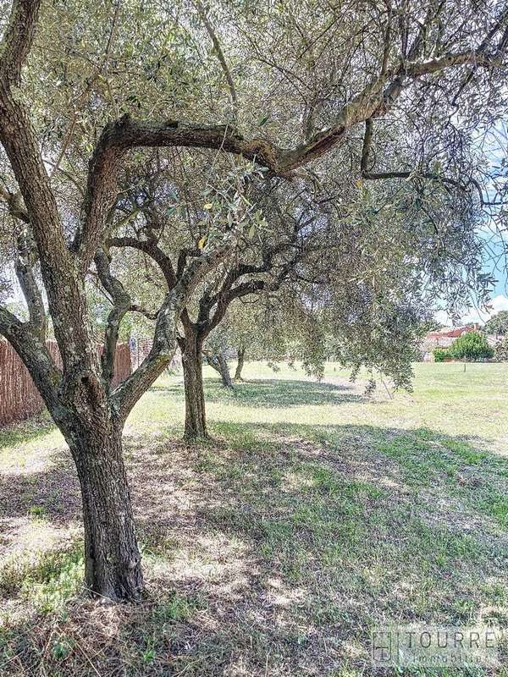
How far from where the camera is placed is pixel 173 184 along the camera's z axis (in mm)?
4984

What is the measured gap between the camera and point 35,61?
3.70 m

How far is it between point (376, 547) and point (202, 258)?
9.86ft

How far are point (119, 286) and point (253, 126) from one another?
2467mm

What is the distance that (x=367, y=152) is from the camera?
320cm

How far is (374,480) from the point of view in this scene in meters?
6.11

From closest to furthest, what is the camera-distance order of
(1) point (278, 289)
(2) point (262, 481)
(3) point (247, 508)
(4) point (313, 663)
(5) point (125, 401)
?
(4) point (313, 663), (5) point (125, 401), (3) point (247, 508), (2) point (262, 481), (1) point (278, 289)

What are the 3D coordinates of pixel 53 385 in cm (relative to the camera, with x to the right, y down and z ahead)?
(-124, 29, 266)

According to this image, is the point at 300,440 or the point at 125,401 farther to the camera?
the point at 300,440

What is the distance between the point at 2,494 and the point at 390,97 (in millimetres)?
5440

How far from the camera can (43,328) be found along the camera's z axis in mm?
3059

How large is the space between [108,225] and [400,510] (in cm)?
443

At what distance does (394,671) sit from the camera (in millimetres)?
2385

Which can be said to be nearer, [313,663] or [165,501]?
[313,663]

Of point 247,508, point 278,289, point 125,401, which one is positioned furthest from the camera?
point 278,289

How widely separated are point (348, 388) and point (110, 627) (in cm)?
1862

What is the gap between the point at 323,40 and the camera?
3508 mm

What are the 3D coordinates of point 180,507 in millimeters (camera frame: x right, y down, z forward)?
(-808, 1864, 4734)

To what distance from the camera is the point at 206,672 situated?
7.48ft

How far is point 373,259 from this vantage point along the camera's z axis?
3631 mm

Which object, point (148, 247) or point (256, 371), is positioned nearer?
point (148, 247)

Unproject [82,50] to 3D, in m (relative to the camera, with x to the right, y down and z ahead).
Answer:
(-1.25, -2.11, 3.13)

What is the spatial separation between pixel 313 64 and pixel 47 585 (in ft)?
14.2
